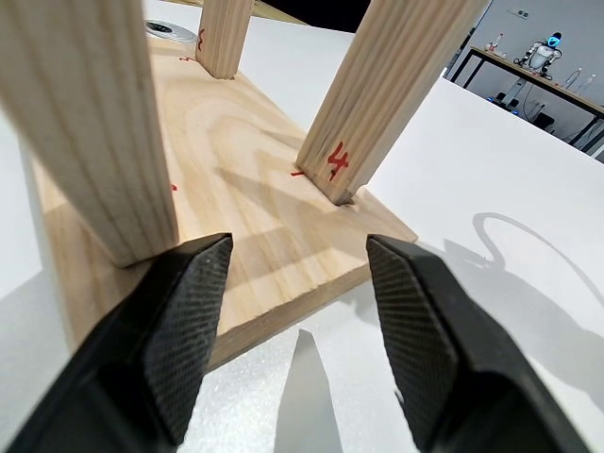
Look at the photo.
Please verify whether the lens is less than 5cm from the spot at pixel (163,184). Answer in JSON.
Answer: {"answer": false}
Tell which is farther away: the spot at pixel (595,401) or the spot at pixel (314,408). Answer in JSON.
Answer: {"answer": "spot at pixel (595,401)"}
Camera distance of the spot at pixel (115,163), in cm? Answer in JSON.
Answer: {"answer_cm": 6.3}
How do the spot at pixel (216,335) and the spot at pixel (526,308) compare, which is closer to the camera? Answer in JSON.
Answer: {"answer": "spot at pixel (216,335)"}
